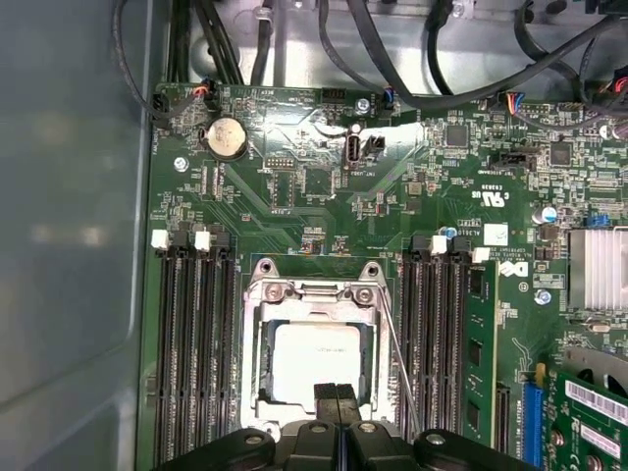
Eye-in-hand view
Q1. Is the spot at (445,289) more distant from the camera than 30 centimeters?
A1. No

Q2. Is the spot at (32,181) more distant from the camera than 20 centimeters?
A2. No

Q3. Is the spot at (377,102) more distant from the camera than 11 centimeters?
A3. Yes

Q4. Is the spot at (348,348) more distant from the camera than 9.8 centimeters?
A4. Yes

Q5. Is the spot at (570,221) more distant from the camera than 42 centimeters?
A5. No

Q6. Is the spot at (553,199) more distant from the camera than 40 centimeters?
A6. No

